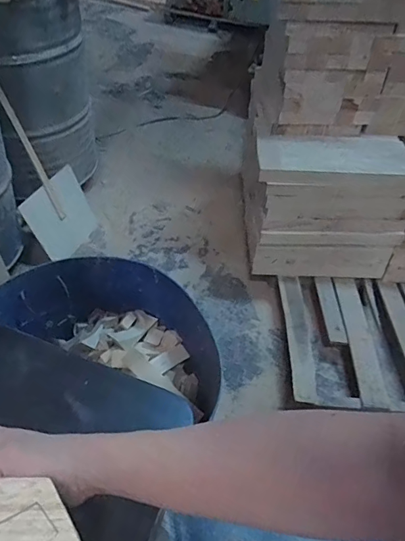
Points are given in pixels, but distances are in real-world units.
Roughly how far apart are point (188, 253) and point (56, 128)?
75.7 centimetres

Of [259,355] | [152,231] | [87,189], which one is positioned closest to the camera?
[259,355]

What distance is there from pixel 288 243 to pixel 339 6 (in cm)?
72.0

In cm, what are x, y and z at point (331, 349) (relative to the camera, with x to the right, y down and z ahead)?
(44.3, 27.2, 151.5)

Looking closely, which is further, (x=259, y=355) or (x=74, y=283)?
(x=259, y=355)

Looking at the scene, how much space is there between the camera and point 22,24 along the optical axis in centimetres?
144.2

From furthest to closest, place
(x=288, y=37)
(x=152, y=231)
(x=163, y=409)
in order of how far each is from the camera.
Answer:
(x=152, y=231), (x=288, y=37), (x=163, y=409)

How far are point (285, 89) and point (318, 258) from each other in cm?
59.7

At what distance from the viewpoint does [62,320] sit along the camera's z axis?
1226 millimetres

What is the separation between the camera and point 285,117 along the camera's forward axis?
1432 millimetres

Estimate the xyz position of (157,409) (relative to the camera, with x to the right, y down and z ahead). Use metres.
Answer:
(-0.049, 0.149, 0.464)

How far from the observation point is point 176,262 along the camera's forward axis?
185.9cm

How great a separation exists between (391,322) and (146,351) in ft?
2.983

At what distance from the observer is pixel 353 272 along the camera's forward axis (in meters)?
1.635

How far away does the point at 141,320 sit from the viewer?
1.225m

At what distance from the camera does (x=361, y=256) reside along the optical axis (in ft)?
5.177

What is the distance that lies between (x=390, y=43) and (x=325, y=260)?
710 millimetres

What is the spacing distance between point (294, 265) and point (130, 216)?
83.3 centimetres

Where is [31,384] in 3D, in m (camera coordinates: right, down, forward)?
(-0.187, 0.125, 0.465)

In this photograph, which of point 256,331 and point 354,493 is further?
point 256,331

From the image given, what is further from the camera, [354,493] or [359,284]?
[359,284]

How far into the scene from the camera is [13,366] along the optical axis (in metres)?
0.479

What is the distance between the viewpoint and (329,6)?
1.190m
